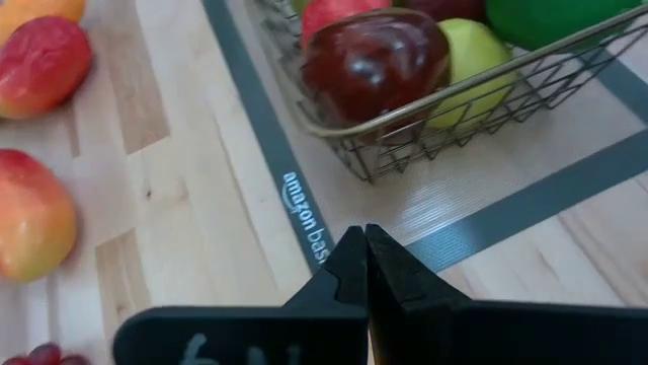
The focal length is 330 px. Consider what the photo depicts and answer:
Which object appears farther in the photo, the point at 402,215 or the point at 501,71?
the point at 402,215

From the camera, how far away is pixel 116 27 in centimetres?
37.6

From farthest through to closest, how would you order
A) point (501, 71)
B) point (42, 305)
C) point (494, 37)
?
point (42, 305)
point (494, 37)
point (501, 71)

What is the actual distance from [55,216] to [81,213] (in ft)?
0.116

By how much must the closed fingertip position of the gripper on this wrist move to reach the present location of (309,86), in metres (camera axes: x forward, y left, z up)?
(0.077, 0.023, 0.076)

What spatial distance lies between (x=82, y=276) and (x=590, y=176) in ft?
1.296

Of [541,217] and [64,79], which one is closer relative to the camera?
[541,217]

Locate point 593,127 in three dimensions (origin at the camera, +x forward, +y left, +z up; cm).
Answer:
(24.7, -19.9, 4.6)

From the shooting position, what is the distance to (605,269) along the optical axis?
21.0 centimetres

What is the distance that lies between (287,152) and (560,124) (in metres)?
0.216

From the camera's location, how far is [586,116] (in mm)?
251

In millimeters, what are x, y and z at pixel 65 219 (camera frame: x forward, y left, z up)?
(256, 209, -25)

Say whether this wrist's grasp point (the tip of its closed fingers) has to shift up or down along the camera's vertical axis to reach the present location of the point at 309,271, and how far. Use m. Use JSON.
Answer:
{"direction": "down", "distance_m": 0.042}

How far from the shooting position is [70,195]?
0.295 meters

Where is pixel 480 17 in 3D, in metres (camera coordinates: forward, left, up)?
(0.235, -0.108, 0.122)

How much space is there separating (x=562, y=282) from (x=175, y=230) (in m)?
0.282

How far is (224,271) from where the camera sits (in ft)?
0.810

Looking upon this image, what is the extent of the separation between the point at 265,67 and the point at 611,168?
294 millimetres

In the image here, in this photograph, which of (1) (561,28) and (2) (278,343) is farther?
(1) (561,28)

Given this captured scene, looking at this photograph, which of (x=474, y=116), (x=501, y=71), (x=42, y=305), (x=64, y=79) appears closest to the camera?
(x=501, y=71)

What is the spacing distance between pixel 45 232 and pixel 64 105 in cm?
16.7

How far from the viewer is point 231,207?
266 millimetres

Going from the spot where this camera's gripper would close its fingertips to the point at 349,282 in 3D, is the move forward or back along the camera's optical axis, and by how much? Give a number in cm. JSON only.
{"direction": "back", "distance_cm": 4.1}

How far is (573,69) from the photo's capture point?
0.267m

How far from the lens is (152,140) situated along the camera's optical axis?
30.5 centimetres

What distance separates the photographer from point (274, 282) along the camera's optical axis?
238mm

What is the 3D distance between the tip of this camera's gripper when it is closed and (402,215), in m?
0.140
